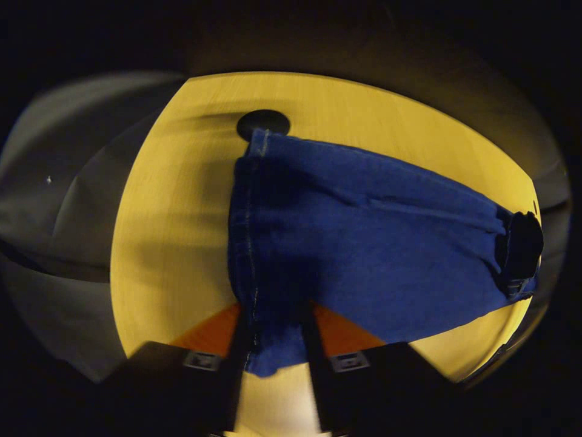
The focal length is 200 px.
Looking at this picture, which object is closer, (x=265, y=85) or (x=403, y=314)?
(x=403, y=314)

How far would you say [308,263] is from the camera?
0.421 feet

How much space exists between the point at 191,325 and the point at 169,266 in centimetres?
5.6

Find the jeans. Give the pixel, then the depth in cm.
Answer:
(376, 242), 13.5 cm

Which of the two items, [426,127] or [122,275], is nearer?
[122,275]

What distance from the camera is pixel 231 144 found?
0.149 meters

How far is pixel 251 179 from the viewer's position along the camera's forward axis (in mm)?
141

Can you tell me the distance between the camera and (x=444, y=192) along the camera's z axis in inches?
5.73

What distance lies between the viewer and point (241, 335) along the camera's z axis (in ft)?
0.282

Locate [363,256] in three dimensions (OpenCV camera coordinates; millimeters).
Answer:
(53, 31, 131)

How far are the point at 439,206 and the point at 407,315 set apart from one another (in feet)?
0.387

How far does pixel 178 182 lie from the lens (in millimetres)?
137

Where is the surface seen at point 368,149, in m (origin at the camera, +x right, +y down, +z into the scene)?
(0.071, -0.070, 0.154)

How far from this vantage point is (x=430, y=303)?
0.416 ft

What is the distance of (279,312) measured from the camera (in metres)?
0.119

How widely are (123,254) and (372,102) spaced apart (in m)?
0.310

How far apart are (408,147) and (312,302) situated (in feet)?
0.610
